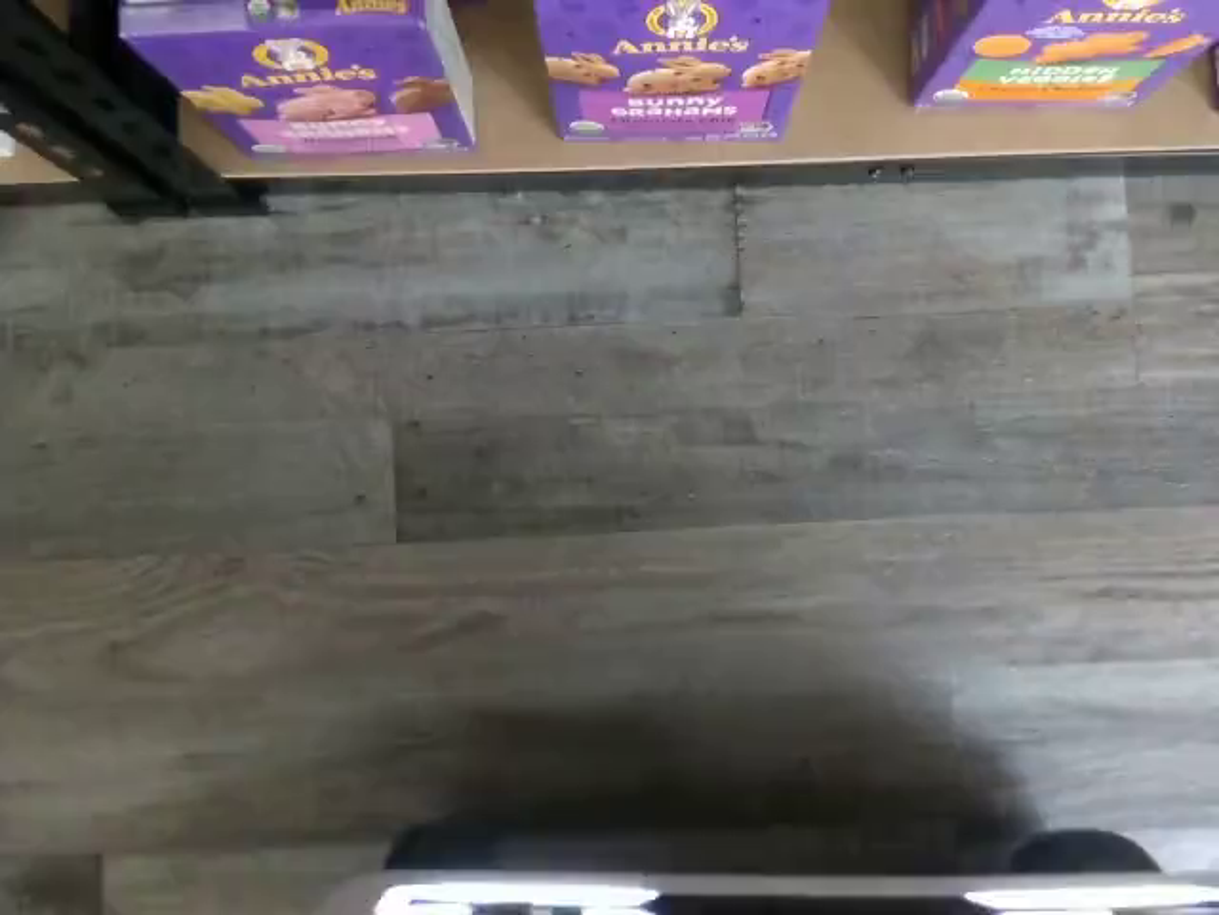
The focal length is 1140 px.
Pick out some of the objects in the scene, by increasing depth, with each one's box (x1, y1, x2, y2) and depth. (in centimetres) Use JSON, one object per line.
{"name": "purple snack box", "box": [120, 0, 474, 156], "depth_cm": 57.6}
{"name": "purple snack box", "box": [535, 0, 829, 141], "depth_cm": 61.1}
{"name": "purple snack box", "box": [910, 0, 1219, 107], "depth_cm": 63.1}

